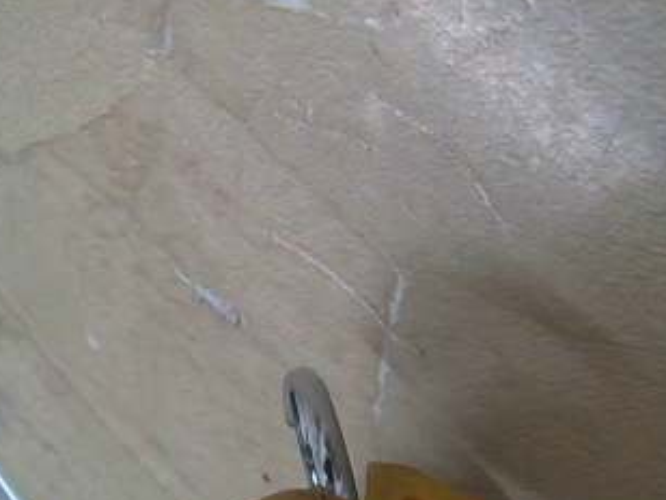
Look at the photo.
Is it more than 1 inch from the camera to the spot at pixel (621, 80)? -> yes
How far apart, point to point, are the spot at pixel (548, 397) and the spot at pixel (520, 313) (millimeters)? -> 10 millimeters
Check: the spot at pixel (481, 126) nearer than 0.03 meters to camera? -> no
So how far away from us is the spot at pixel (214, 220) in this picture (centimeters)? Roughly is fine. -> 12 centimeters
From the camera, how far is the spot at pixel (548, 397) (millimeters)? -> 92 millimeters
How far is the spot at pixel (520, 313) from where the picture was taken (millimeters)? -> 91 millimeters
